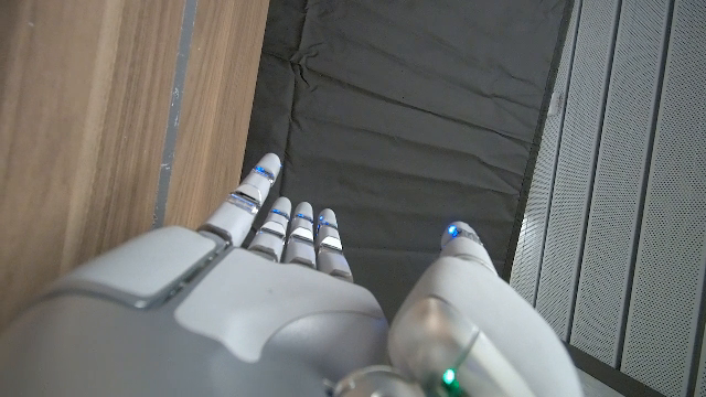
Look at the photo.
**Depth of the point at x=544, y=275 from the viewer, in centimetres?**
140.8

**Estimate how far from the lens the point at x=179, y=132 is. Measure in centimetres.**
23.6

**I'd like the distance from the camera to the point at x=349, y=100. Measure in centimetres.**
62.7

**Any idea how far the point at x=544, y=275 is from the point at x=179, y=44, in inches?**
71.7

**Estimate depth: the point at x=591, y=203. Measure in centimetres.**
123.2

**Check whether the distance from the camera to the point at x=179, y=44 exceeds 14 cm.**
Yes

